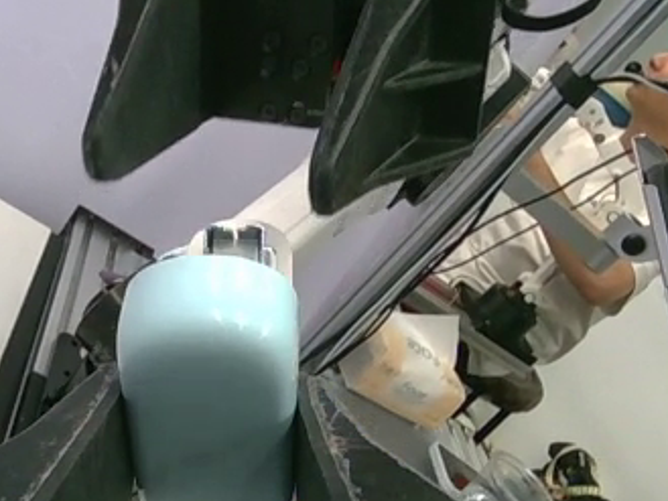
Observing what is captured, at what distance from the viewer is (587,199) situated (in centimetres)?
88.1

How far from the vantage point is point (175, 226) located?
837 millimetres

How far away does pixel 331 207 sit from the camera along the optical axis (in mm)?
176

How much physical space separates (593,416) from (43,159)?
2535mm

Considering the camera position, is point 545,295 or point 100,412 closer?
point 100,412

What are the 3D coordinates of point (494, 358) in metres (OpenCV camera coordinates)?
(0.310, 0.213, 1.603)

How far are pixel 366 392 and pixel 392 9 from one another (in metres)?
0.765

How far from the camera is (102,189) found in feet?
2.607

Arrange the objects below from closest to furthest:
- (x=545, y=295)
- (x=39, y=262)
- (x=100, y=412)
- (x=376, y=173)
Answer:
(x=100, y=412) → (x=376, y=173) → (x=39, y=262) → (x=545, y=295)

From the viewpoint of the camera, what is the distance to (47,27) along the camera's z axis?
0.703 meters

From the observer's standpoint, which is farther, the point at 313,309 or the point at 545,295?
the point at 545,295

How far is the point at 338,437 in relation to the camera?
106mm

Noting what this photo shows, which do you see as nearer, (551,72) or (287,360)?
(287,360)

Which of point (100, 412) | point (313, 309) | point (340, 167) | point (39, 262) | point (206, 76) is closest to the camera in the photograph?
point (100, 412)

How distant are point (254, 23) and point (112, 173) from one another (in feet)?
0.258

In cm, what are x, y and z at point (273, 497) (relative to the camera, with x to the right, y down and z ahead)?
(-1.0, 4.2, 13.4)

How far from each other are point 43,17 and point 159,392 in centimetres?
66.5

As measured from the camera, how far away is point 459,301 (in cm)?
158.1

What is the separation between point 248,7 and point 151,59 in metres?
0.052

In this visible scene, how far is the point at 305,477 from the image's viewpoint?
0.366ft

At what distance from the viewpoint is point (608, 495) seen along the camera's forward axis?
267.0 centimetres

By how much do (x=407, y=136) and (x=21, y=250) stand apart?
1.828 ft

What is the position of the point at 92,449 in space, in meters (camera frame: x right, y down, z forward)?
(-0.032, 0.026, 0.102)
